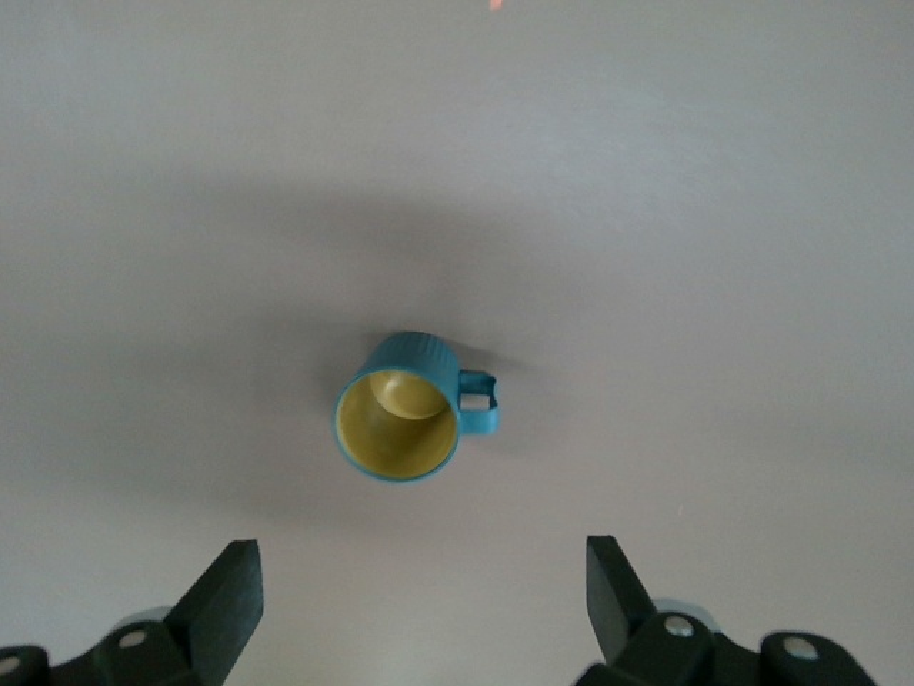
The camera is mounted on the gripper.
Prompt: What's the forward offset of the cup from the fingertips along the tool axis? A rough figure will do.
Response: 11 inches

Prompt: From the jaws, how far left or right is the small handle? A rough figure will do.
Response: Right by 1 inch

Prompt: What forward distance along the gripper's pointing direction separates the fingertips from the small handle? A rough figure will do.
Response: 8 inches

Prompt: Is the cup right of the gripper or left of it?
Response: Left

